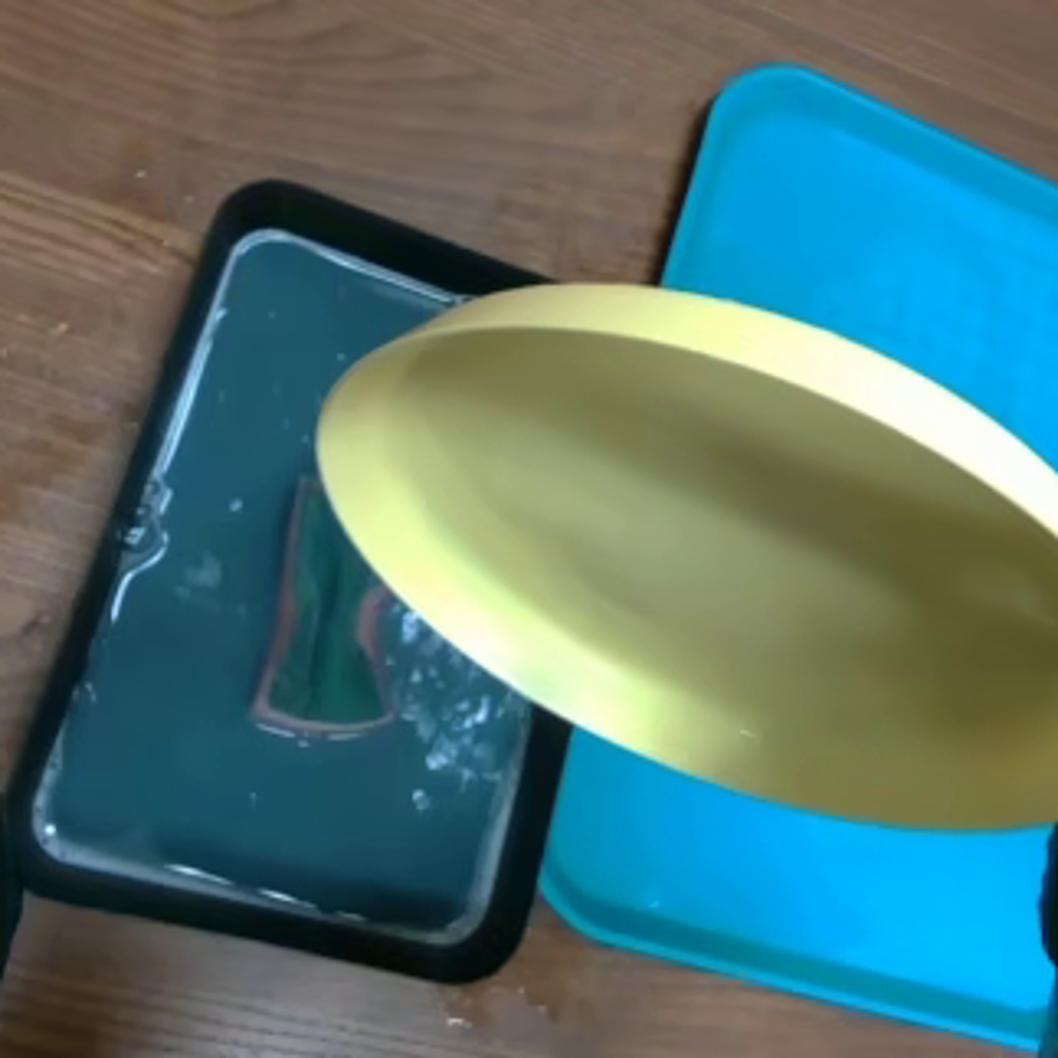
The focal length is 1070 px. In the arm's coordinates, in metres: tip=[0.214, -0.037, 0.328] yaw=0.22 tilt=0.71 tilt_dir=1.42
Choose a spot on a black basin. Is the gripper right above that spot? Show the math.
Black basin: pixel (191, 696)
Going straight down, the gripper lands at: (265, 722)
Gap right in the image ≈ -0.027 m
Gap up in the image ≈ 0.010 m
Image right, in the arm's axes = (cos(yaw), sin(yaw)) = (cos(0.22), sin(0.22)) = (0.976, 0.218)
Image up, in the arm's axes = (-sin(yaw), cos(yaw)) = (-0.218, 0.976)
Move = gap right * image right + gap up * image up = -0.027 * (0.976, 0.218) + 0.010 * (-0.218, 0.976) = (-0.029, 0.004) m
New position = tip + move = (0.214, -0.037) + (-0.029, 0.004) = (0.185, -0.033) m
Length of the move = sqrt((-0.029)^2 + 0.004^2) = 0.029 m
Lined up (within 0.02 m)? 0.029 >= 0.02, so no
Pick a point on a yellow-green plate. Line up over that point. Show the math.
Yellow-green plate: pixel (728, 548)
Going straight down, the gripper lands at: (265, 722)
Gap right in the image ≈ 0.088 m
Gap up in the image ≈ 0.046 m
Image right, in the arm's axes = (cos(yaw), sin(yaw)) = (cos(0.22), sin(0.22)) = (0.976, 0.218)
Image up, in the arm's axes = (-sin(yaw), cos(yaw)) = (-0.218, 0.976)
Move = gap right * image right + gap up * image up = 0.088 * (0.976, 0.218) + 0.046 * (-0.218, 0.976) = (0.076, 0.064) m
New position = tip + move = (0.214, -0.037) + (0.076, 0.064) = (0.290, 0.027) m
Length of the move = sqrt(0.076^2 + 0.064^2) = 0.099 m
Lined up to begin with (within 0.02 m)? 0.099 >= 0.02, so no
